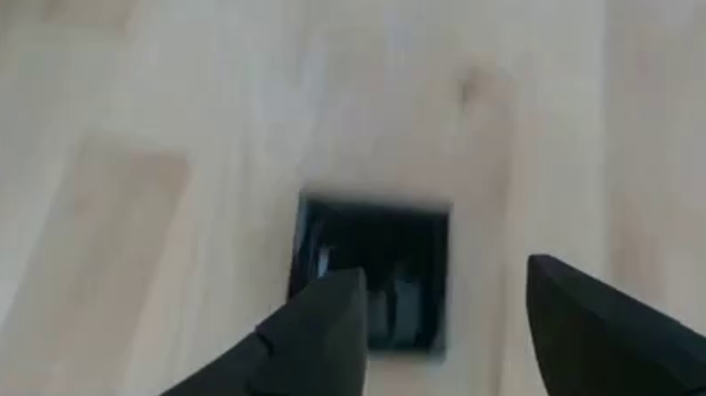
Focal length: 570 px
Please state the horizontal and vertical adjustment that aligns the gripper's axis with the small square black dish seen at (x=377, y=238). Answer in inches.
0.6 left and 1.7 down
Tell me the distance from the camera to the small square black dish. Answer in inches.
8.9
